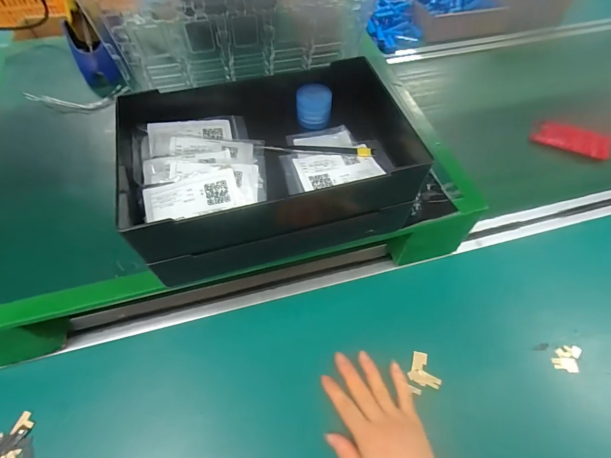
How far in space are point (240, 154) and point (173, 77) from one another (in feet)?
0.402

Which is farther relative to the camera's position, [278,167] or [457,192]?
[457,192]

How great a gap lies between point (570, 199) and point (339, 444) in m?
0.494

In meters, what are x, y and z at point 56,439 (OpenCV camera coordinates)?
(-0.261, 0.220, 0.362)

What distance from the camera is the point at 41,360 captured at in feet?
1.300

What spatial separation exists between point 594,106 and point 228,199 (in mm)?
749

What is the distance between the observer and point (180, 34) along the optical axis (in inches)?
12.67

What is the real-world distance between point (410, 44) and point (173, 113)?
606 mm

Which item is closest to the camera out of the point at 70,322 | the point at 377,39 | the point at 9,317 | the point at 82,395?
the point at 9,317

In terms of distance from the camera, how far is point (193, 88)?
38.8cm

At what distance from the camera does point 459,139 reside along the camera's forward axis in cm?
62.9

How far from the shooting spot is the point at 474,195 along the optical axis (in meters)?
0.413

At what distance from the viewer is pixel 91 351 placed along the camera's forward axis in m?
0.401

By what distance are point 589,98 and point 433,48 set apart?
0.319 m

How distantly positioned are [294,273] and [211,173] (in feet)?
0.638

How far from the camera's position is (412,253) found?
1.474ft

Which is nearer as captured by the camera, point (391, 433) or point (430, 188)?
point (391, 433)

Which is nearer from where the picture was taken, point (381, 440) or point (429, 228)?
point (381, 440)

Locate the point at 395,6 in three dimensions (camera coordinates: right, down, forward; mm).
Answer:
(200, -496, 772)

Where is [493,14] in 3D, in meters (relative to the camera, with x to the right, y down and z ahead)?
(0.417, -0.473, 0.766)

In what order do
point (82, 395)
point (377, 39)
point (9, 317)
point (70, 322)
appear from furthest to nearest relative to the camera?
point (377, 39) → point (70, 322) → point (82, 395) → point (9, 317)

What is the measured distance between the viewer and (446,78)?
0.720 m

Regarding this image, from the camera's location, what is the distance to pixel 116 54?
1.070 feet
